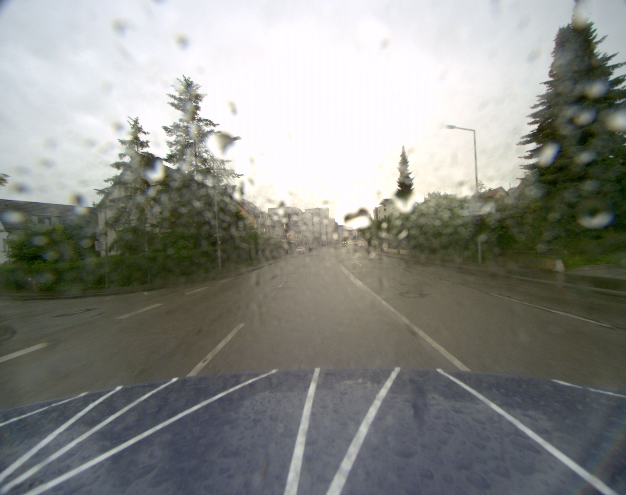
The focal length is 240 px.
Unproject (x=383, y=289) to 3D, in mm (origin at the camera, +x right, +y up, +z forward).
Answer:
(2623, -1569, 8773)

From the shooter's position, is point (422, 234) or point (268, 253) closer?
point (422, 234)

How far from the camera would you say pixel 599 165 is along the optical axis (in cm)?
1440

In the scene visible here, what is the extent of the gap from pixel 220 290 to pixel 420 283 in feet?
27.8

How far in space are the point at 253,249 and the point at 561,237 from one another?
23.8 m

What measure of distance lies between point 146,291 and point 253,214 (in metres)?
31.1

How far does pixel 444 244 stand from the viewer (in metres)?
19.1

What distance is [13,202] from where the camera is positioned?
32.3 meters

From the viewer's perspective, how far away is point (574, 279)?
33.9 ft

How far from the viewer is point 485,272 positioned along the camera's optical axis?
1165 centimetres

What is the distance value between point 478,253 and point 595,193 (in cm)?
784

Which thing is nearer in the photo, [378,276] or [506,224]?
[378,276]

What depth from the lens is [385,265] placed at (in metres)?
18.0

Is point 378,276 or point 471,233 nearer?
point 378,276

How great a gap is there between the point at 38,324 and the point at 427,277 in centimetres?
1450

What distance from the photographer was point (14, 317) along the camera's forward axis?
9.88m

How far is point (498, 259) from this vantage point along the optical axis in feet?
44.0

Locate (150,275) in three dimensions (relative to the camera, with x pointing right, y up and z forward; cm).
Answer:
(-944, -161, 1400)

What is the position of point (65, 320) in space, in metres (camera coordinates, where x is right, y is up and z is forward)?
(-7.51, -2.23, 7.37)

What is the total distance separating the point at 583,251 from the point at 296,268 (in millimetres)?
16755

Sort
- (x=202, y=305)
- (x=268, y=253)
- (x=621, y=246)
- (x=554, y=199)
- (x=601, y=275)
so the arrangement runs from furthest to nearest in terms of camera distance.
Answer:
(x=268, y=253), (x=554, y=199), (x=621, y=246), (x=601, y=275), (x=202, y=305)

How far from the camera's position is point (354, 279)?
11.6 metres

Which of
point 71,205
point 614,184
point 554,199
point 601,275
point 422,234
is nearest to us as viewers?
point 601,275
